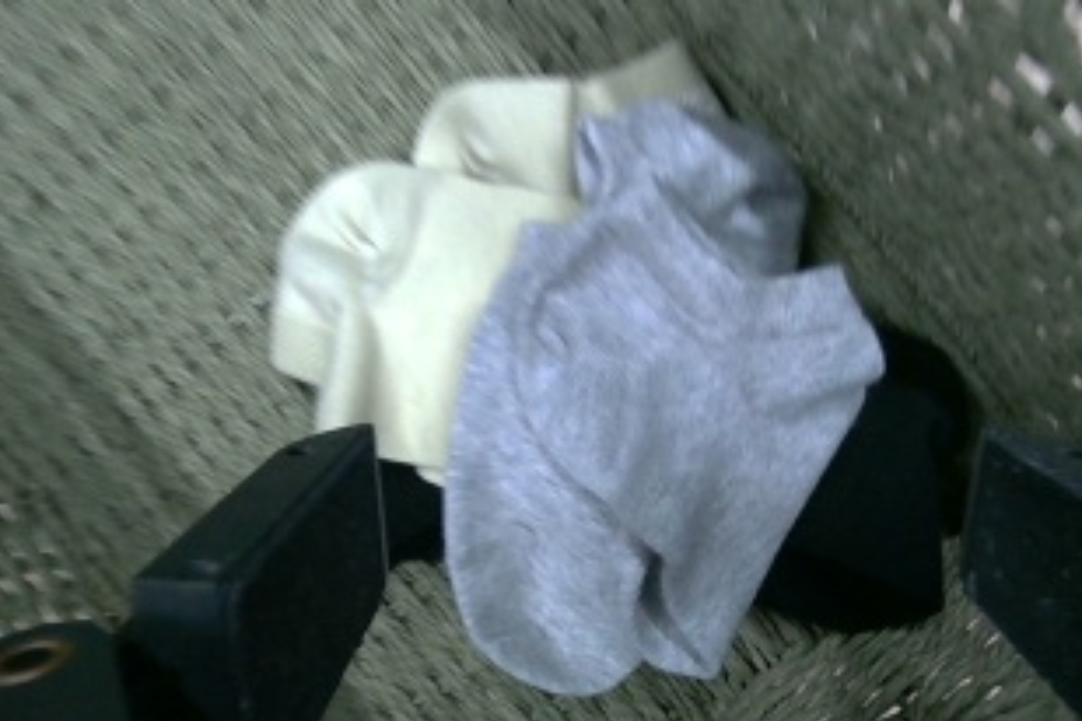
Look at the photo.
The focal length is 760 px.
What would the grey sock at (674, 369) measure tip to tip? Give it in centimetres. 14.6 cm
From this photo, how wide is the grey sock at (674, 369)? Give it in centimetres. 8.8 cm
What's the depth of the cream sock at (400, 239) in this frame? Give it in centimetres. 21.0 cm
